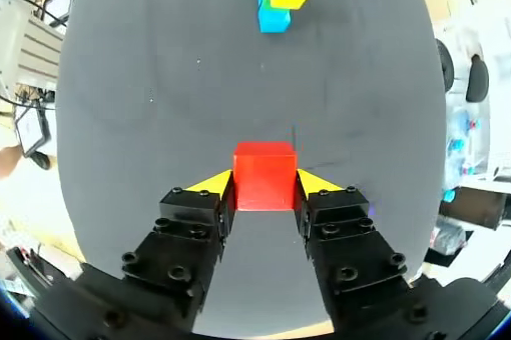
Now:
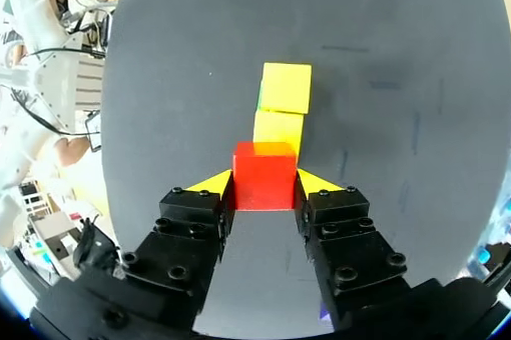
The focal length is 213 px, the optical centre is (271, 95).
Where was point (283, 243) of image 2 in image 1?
[284, 116]
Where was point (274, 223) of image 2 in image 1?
[272, 90]
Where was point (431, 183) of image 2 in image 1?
[386, 50]
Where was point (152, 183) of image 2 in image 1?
[126, 84]
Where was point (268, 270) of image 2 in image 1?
hidden
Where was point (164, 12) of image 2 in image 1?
out of view
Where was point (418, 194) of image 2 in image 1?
[380, 58]
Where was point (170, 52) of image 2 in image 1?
out of view
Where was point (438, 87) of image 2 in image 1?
out of view
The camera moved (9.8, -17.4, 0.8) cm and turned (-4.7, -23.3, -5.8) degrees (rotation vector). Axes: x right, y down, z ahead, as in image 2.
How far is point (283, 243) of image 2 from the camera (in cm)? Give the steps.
In image 1: (284, 116)
Lens distortion: too large to triangulate
Estimated depth ≈ 21.8 cm
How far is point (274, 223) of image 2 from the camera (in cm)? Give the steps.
In image 1: (272, 90)
Lens distortion: too large to triangulate
Estimated depth ≈ 22.1 cm
